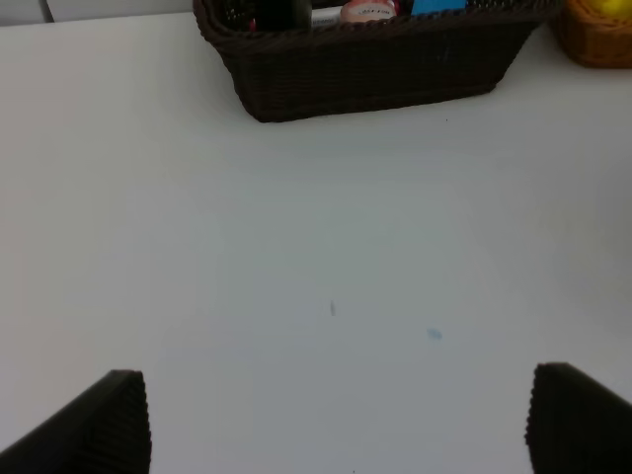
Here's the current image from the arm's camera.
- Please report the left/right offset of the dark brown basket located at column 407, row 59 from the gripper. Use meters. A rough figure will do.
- right: 0.07 m
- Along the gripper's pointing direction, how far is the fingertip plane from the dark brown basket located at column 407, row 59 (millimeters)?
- about 398 mm
